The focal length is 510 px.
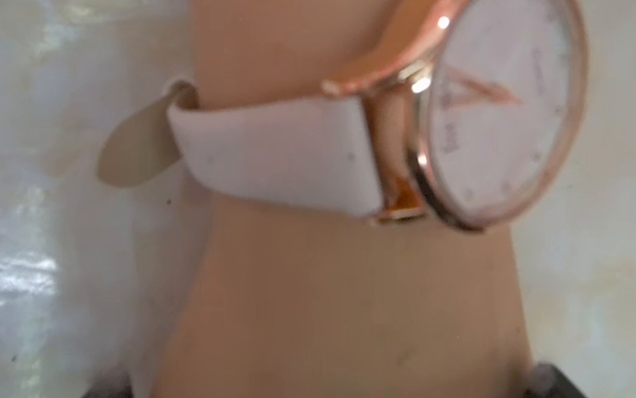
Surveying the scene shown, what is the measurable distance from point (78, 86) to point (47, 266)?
0.034m

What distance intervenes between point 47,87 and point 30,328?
0.046 meters

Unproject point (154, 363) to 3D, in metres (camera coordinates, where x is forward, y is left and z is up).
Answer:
(0.118, 0.035, -0.032)

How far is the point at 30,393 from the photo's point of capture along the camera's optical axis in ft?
0.370

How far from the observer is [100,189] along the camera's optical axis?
0.102 metres

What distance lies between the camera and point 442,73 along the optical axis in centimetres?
6.1

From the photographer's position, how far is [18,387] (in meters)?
0.112

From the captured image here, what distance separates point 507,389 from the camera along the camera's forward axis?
9.2 centimetres

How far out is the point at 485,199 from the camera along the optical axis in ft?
0.229

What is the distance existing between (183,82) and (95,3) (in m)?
0.021

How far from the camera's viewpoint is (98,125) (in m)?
0.098

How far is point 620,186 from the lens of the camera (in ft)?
0.423

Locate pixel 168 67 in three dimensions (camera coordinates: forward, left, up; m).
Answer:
(0.097, 0.029, 0.024)

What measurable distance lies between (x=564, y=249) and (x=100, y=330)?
4.29 inches

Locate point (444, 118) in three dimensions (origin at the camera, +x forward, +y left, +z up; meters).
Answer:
(0.063, -0.016, 0.010)

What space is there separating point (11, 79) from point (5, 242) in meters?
0.030

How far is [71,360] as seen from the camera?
0.369ft

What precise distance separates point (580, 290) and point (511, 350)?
0.185 feet
